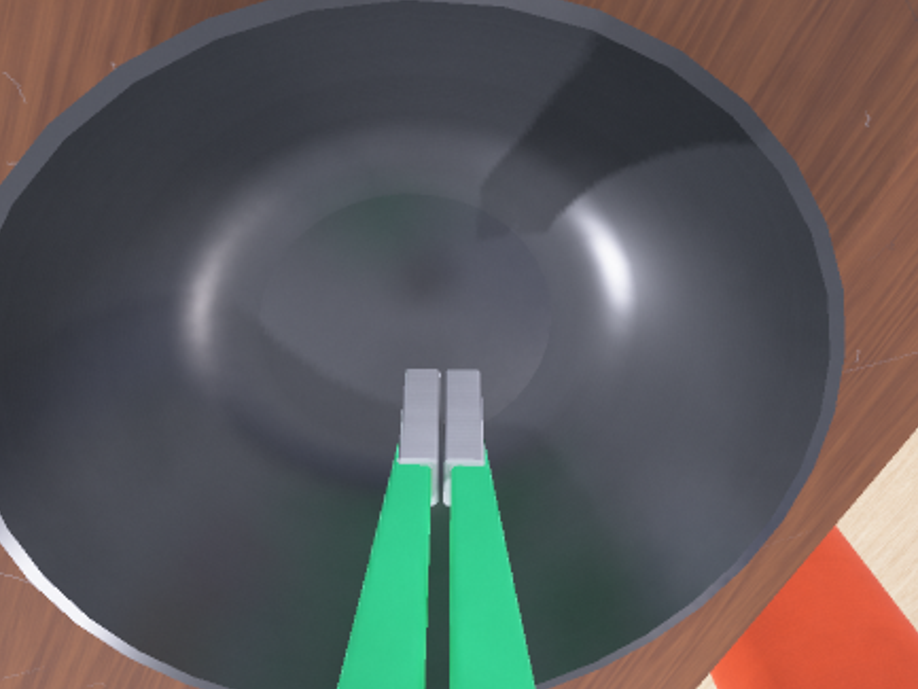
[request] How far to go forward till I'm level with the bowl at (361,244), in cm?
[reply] 2.5 centimetres or so.
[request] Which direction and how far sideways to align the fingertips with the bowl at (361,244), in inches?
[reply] Just about 0.8 inches left.
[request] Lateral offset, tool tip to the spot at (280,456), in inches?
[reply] 1.6 inches left or so.
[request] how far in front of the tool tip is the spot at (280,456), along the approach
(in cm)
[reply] Estimated 1.3 centimetres.
